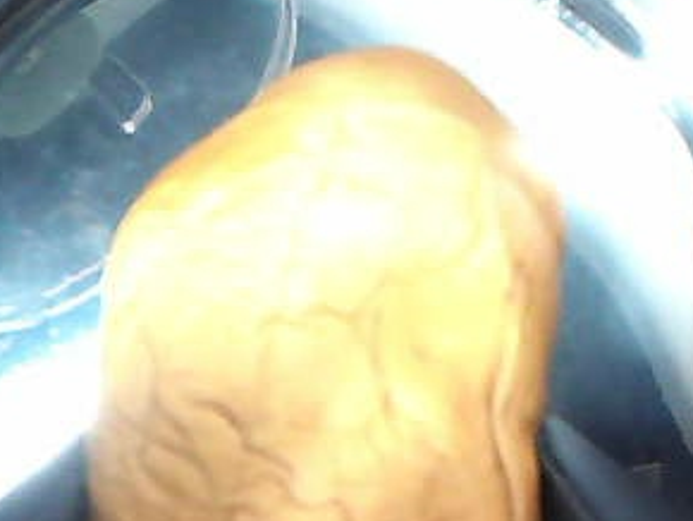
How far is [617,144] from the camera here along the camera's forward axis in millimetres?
163

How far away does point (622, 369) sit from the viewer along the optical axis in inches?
6.40

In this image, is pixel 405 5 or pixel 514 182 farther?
pixel 405 5

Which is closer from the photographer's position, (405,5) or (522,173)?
(522,173)

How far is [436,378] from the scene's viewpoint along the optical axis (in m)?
0.096

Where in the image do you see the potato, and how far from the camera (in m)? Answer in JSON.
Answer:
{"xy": [326, 433], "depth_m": 0.093}

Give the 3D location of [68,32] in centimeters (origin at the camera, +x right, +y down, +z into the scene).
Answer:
(-4.4, -3.6, 16.7)

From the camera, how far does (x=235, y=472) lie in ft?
0.308

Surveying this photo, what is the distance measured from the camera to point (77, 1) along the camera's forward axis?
0.545 ft

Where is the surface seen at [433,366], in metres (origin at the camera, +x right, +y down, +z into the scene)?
(0.008, 0.009, 0.096)

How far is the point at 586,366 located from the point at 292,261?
3.10 inches

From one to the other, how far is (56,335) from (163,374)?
0.075m

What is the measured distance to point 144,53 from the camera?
167 millimetres

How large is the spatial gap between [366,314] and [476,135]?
0.021 metres

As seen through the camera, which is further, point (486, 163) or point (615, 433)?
point (615, 433)

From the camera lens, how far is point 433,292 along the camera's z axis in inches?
3.84

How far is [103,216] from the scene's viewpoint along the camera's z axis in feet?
0.545
